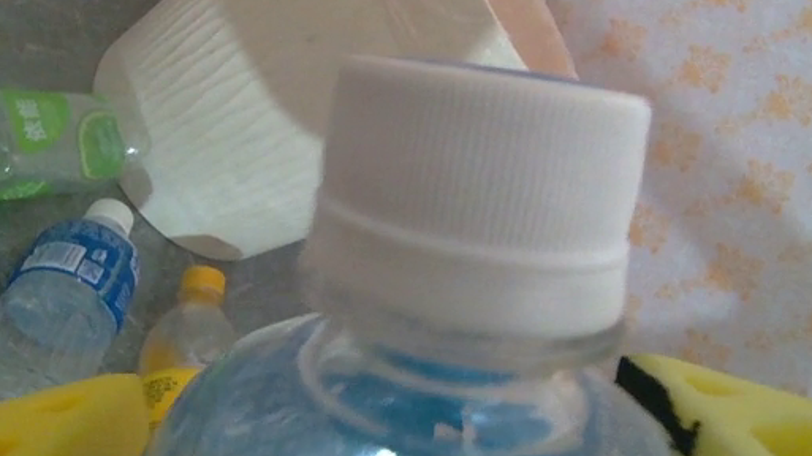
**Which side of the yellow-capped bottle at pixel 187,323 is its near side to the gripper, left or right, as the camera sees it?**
right

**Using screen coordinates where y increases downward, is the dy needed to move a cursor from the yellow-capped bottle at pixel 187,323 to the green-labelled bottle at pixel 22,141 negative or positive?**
negative

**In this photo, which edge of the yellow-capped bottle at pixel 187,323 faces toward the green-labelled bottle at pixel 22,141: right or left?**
left

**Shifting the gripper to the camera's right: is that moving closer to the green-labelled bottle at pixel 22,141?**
no

